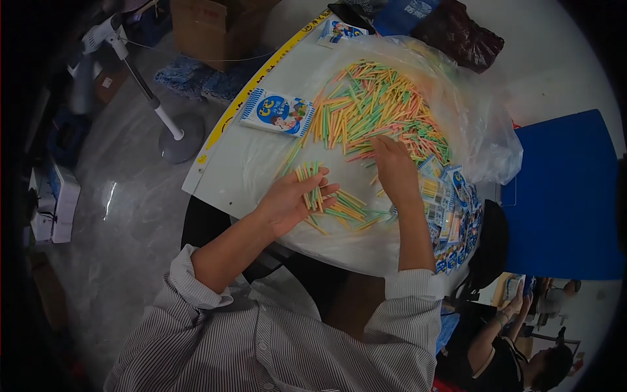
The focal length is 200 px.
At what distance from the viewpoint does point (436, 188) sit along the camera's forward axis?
0.36 metres

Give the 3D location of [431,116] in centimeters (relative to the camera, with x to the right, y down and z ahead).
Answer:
(25.7, -21.9, 41.6)

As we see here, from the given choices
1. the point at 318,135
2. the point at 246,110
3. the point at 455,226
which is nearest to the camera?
the point at 246,110

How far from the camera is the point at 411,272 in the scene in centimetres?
26.9

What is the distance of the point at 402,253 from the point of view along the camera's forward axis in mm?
304

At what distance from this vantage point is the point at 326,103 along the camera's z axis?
0.34 meters

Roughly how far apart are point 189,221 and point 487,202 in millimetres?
902

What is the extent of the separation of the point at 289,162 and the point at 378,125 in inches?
7.75

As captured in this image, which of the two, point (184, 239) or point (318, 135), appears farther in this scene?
point (184, 239)

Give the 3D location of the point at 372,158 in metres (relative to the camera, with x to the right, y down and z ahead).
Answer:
(0.083, -0.084, 0.360)

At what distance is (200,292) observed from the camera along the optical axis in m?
0.20

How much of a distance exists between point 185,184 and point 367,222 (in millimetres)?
312

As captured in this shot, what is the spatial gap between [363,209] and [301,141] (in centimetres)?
15.7

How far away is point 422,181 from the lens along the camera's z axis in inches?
14.41

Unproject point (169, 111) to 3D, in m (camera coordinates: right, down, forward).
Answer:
(-0.812, -0.479, 0.704)

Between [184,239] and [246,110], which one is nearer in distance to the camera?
[246,110]

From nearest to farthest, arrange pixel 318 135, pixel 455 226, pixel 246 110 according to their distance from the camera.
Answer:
pixel 246 110 → pixel 318 135 → pixel 455 226

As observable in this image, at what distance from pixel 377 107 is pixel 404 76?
140mm

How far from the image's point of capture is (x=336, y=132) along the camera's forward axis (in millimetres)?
337

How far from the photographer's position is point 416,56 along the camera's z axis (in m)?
0.28

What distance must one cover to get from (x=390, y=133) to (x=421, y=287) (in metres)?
0.30

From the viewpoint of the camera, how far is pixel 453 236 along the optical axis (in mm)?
374
